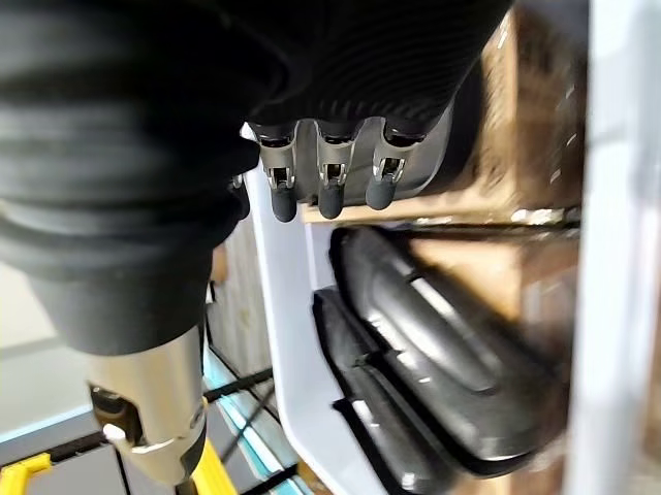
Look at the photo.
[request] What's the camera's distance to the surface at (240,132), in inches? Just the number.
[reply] 2.4
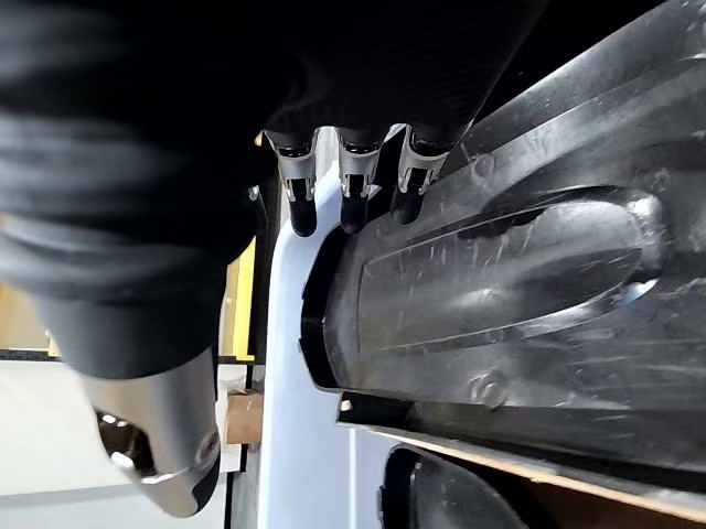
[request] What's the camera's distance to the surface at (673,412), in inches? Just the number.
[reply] 4.3
